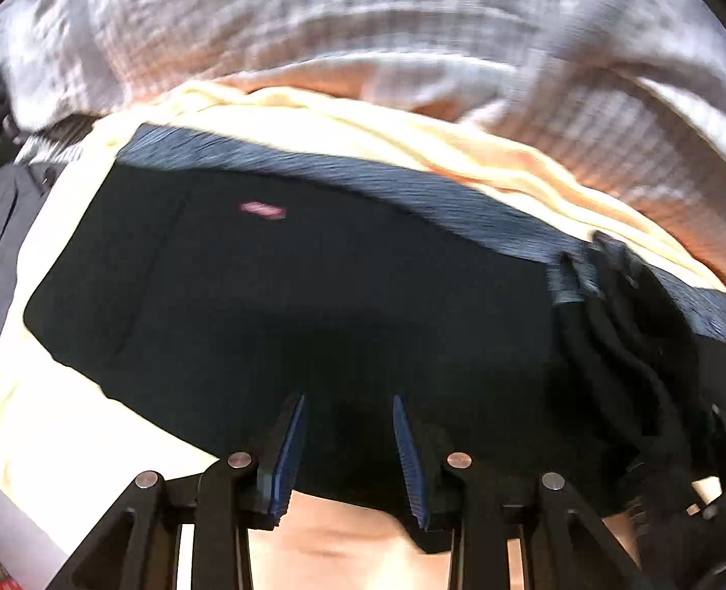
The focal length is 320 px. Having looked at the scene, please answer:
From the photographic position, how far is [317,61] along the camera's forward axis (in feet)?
0.622

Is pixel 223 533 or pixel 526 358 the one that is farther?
pixel 526 358

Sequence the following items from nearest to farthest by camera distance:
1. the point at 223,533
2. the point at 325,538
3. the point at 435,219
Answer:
the point at 223,533, the point at 325,538, the point at 435,219

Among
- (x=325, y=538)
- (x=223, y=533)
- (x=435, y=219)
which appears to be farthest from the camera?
(x=435, y=219)

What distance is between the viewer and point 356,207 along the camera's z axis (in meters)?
0.190

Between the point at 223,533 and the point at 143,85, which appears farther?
the point at 143,85

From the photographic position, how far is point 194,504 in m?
0.056

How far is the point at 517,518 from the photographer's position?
0.058m

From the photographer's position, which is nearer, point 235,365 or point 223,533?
point 223,533

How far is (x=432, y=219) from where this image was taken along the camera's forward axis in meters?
0.192

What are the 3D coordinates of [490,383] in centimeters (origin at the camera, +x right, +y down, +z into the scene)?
(7.4, 5.0, 16.5)

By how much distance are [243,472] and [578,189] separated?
0.298 m

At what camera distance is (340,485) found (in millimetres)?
149

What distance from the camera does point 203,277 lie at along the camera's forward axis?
0.171 metres

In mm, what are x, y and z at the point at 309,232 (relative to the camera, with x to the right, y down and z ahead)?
(-32, -38, 183)

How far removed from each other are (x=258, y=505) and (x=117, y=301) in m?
0.180

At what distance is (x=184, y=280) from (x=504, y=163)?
24.4 centimetres

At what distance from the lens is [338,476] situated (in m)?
0.150

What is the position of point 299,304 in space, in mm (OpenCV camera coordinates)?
(-35, 5, 171)

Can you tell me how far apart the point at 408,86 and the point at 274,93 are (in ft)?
0.363

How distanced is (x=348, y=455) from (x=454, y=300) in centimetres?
10.7

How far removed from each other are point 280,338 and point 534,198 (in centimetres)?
22.9

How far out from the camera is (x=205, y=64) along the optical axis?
0.196 meters
